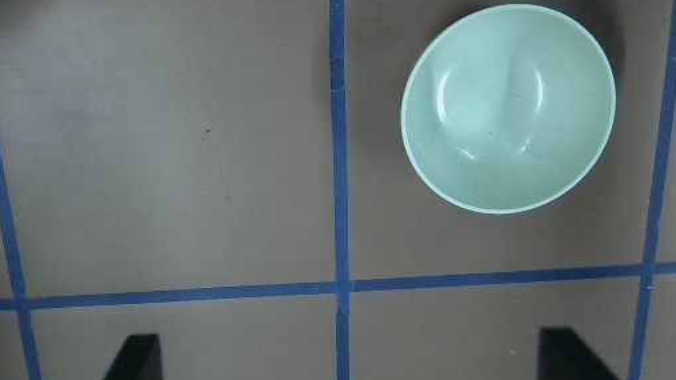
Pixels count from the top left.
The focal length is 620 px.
- How far are the fingers' ends from the green bowl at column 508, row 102? Roughly is fine. Tell me briefly.
- Approximately 12 inches.
